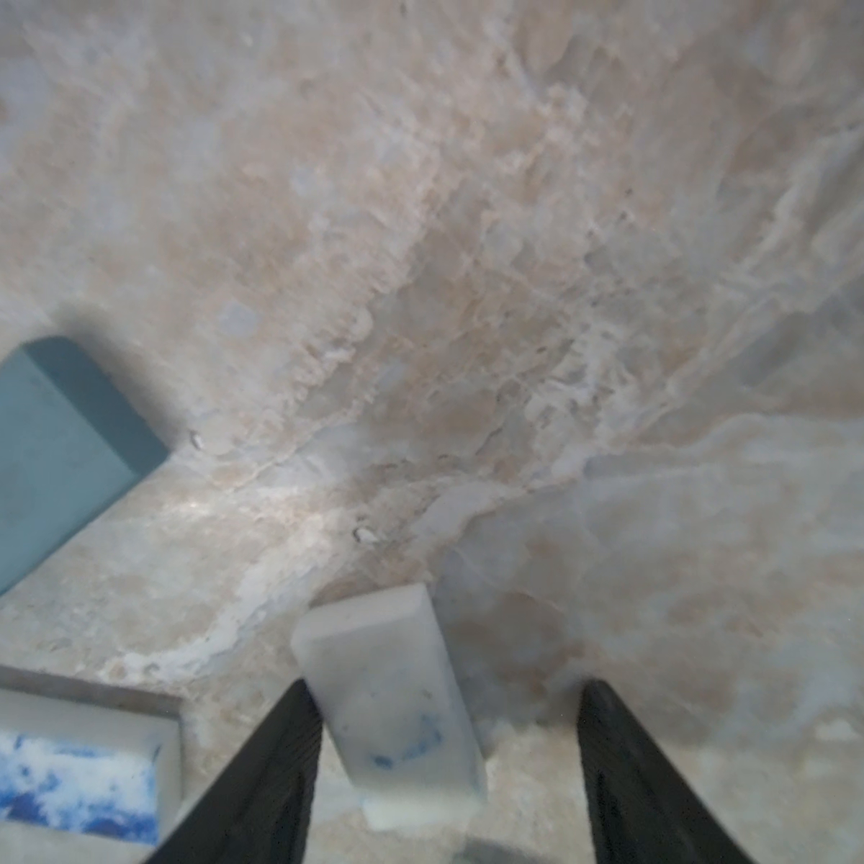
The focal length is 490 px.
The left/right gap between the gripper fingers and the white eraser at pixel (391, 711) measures 1.2 cm to the left.
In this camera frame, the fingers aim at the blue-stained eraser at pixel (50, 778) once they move down.
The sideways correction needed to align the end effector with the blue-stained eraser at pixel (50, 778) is 8.1 cm to the left.
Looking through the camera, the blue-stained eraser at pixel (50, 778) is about 9.7 cm away.
